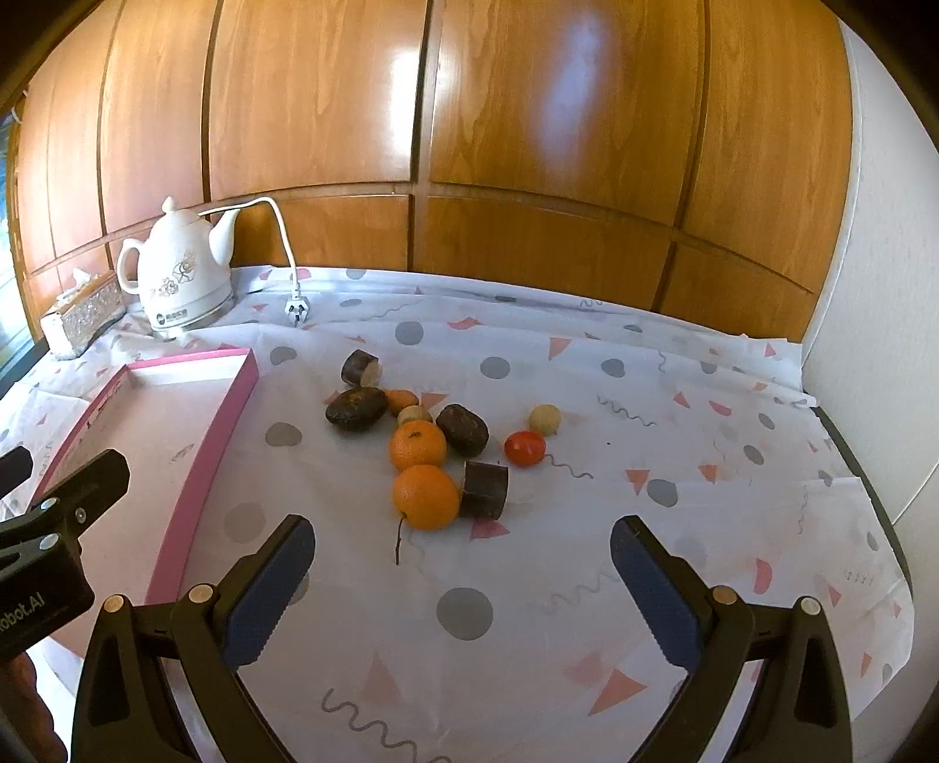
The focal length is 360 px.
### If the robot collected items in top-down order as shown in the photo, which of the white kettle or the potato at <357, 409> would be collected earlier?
the white kettle

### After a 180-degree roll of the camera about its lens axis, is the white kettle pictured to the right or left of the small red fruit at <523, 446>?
right

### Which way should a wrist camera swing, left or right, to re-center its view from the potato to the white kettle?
left

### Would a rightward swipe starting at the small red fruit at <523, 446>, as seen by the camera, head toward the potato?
no

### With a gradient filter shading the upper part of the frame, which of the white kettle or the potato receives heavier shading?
the white kettle

